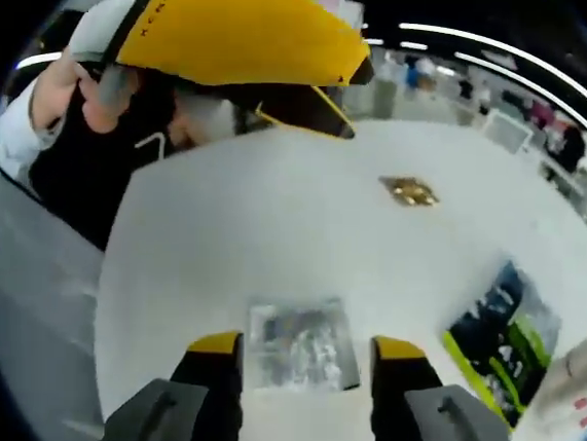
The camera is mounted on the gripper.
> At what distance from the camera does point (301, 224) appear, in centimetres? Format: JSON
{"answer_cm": 20.3}
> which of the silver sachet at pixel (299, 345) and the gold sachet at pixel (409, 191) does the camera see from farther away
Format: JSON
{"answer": "gold sachet"}
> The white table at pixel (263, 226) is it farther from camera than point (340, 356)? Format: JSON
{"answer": true}
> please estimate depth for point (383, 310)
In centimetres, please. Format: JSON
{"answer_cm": 13.4}
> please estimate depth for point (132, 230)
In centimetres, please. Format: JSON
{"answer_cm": 20.7}
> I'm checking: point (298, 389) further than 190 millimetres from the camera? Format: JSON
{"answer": false}
